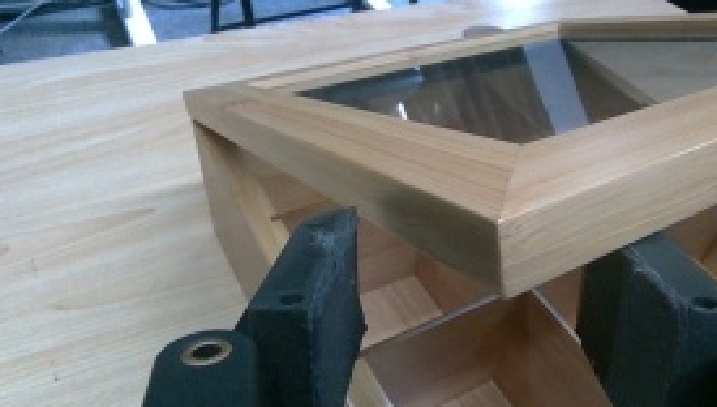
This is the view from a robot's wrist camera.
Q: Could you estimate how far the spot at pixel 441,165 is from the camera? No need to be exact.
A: 97 mm
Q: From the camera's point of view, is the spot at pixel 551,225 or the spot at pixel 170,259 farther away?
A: The spot at pixel 170,259
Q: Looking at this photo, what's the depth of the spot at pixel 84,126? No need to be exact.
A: 389 mm
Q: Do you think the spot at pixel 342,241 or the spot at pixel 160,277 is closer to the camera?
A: The spot at pixel 342,241
